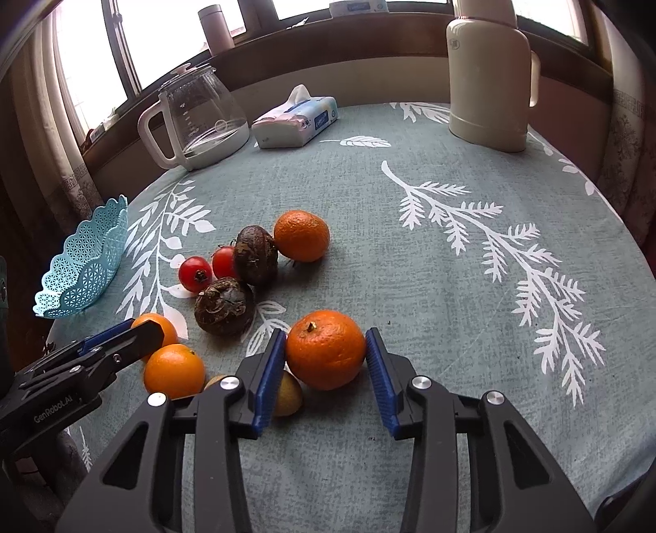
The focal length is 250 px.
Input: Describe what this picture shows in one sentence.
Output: Black grippers with blue-tipped jaws reach over a cloth-covered round table holding orange fruits, small red tomatoes, dark brown round items, a blue openwork basket, a tissue pack, a glass pot and a large pale jug near a window.
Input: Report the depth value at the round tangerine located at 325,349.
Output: 105 mm.
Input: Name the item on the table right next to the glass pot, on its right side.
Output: a pack of tissues
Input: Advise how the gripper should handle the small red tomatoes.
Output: Close the jaws slowly and grip lightly around the sides so the soft skin isn't crushed.
